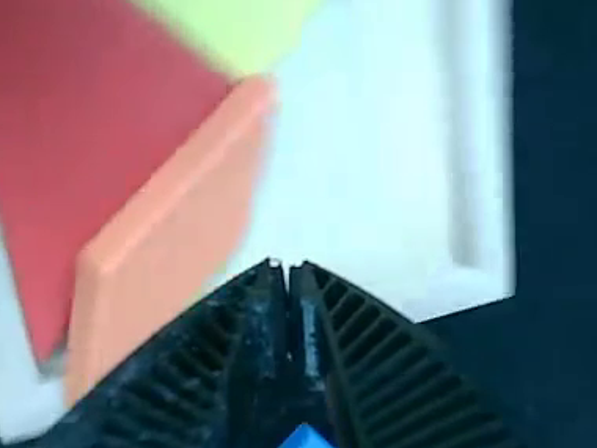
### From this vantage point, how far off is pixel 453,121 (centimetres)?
Around 17.9 centimetres.

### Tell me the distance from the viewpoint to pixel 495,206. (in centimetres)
I'd say 18.7 centimetres.

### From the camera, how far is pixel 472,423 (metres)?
0.091 metres, roughly.

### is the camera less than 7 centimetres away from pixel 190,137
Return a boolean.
false

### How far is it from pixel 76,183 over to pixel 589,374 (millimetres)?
Estimated: 155 millimetres.

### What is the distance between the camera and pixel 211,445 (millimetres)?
About 93 millimetres.

